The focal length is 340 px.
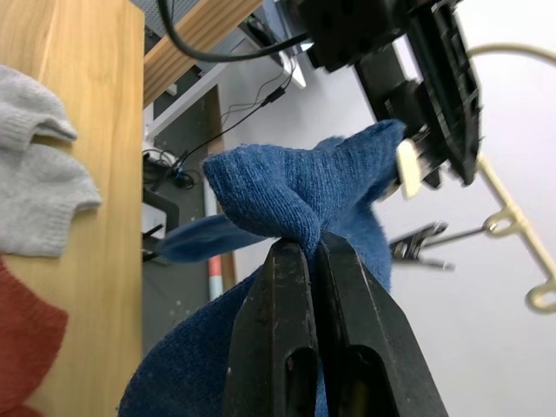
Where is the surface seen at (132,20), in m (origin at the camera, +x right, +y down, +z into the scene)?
(-0.203, -0.255, 0.464)

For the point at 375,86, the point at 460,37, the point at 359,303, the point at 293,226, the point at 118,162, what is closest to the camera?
the point at 359,303

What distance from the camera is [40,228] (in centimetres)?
23.2

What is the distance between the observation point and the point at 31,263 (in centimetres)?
22.5

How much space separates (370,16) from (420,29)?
0.067 feet

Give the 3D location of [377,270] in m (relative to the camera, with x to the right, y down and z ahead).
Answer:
(0.036, 0.024, 0.124)

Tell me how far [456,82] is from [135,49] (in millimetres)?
426

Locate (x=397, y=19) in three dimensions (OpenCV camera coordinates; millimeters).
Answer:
(46, -71, 130)

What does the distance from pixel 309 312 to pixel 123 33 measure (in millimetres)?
490

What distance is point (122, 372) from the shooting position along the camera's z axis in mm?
237

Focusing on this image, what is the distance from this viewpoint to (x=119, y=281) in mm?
268

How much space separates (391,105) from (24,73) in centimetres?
31.0

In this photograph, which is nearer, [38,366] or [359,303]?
[359,303]

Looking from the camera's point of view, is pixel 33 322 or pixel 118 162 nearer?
pixel 33 322

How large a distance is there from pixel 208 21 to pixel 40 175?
268mm

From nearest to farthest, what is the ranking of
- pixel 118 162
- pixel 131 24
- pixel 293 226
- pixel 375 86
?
1. pixel 293 226
2. pixel 375 86
3. pixel 118 162
4. pixel 131 24

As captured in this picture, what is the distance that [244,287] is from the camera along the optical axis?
0.349 feet

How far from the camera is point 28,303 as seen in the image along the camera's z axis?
0.672ft

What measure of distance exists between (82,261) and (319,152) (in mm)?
221

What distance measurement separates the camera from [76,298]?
0.24 metres

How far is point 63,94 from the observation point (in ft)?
1.03

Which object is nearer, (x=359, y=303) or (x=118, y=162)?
(x=359, y=303)

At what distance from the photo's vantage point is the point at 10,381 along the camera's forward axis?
7.31 inches
